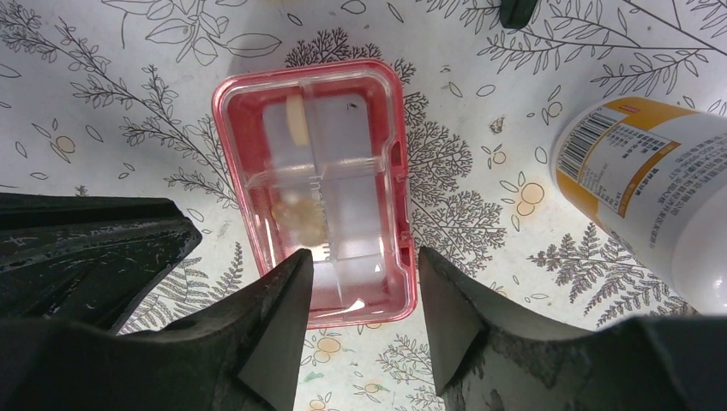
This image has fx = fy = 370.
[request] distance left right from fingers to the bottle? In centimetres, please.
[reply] Right 8.4 cm
